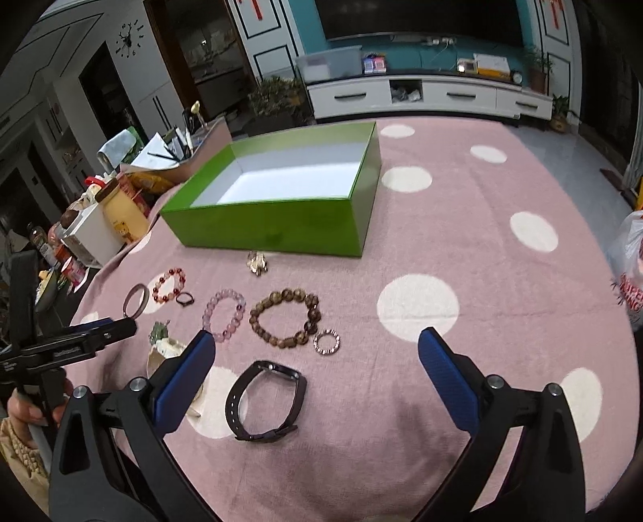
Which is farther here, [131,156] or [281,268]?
[131,156]

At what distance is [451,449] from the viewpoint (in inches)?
4.50

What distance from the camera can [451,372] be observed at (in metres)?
0.075

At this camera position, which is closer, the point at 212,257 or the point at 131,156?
the point at 212,257

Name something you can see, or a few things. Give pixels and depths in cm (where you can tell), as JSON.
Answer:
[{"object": "brown wooden beaded bracelet", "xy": [285, 317]}, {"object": "black strap wristwatch", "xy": [263, 402], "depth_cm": 17.3}, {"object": "small gold brooch", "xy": [257, 263], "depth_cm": 26.3}, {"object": "small sparkly ring", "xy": [326, 342]}, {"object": "open green cardboard box", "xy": [265, 231], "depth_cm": 25.8}]

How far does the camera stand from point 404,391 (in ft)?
0.507

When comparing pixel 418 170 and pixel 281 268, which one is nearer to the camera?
pixel 281 268

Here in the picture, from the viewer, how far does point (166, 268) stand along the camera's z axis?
1.059 feet

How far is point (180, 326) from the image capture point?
24.4 cm

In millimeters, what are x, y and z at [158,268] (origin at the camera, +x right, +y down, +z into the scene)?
(-248, 11, 329)

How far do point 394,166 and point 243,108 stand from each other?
3803 millimetres

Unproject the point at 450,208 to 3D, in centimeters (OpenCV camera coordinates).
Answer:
(16.0, -6.3, 26.5)

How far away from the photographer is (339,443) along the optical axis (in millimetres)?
140

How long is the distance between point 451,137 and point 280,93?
177.3cm

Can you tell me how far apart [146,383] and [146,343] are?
239 mm

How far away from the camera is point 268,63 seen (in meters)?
1.587

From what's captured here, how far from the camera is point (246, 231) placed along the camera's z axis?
0.880 ft

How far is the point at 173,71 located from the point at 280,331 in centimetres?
289.7
